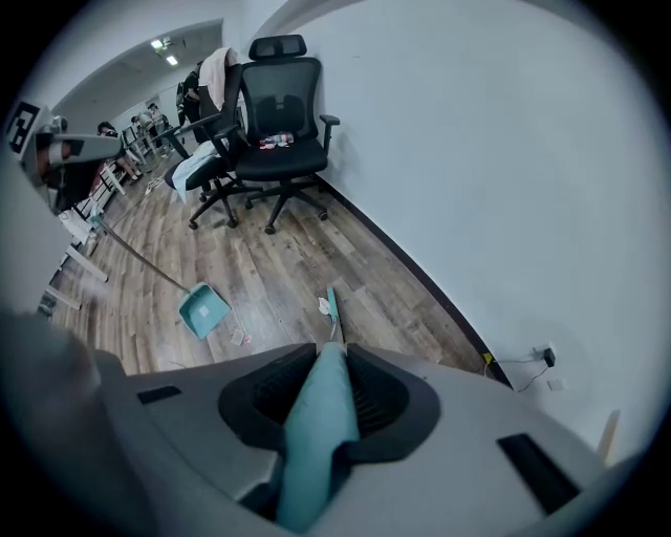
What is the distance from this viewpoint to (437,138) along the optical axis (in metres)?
0.449

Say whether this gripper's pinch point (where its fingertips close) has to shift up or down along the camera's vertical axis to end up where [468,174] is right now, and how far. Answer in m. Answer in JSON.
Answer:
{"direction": "up", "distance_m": 0.397}

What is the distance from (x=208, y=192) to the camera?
106.7 cm

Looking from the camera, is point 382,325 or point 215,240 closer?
point 382,325

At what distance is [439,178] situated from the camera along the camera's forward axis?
21.21 inches

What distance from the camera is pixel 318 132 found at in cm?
92.5

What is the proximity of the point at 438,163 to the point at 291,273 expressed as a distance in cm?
90.4

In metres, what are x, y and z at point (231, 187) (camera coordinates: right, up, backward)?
(-0.868, 0.667, -1.097)

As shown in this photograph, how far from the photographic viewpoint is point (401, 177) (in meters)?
0.699

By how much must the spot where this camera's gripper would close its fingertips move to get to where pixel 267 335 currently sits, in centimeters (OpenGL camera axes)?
(-32.2, -28.3, -59.8)

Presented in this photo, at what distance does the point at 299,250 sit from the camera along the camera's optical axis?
3.227 ft

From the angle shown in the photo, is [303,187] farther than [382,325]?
Yes

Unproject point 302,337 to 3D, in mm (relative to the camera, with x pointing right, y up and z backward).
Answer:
(-157, -341, -717)

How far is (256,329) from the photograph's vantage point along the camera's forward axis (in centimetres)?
71.2

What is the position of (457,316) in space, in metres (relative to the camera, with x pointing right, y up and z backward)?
(0.718, -0.290, -0.762)

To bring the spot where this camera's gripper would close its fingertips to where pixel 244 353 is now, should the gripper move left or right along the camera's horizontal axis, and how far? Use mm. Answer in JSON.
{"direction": "left", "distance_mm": 427}

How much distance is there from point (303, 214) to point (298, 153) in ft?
1.489

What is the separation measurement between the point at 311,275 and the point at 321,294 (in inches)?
5.06

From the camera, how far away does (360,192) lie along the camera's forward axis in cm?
101.2

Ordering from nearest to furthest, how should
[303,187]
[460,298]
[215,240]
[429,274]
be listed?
[460,298], [429,274], [215,240], [303,187]

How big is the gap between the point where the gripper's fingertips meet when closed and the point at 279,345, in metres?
0.712

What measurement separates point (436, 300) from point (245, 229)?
137.9 centimetres

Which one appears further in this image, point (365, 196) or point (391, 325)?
point (365, 196)

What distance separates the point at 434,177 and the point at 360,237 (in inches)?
23.77

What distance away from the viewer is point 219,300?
2.486ft

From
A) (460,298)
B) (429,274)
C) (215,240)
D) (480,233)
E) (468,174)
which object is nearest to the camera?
(468,174)

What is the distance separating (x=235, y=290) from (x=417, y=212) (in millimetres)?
1076
